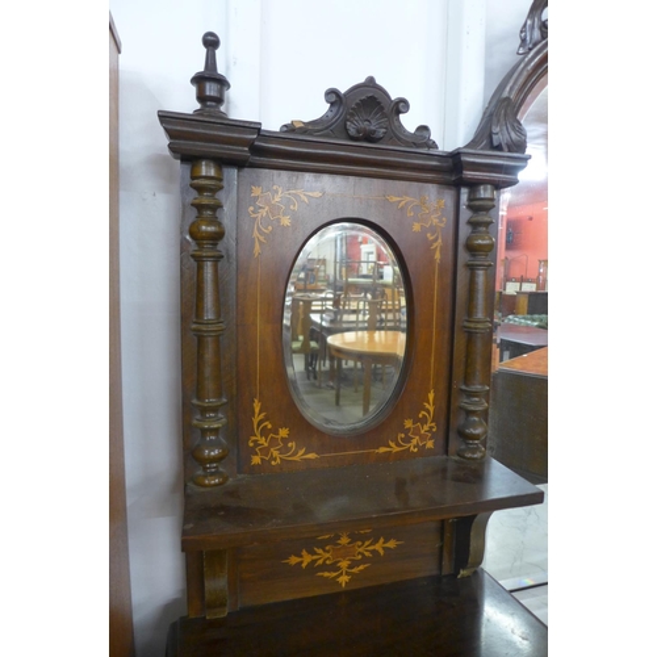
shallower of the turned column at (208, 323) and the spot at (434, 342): The turned column at (208, 323)
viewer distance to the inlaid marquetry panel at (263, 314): 0.91 m
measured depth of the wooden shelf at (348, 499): 0.87 m
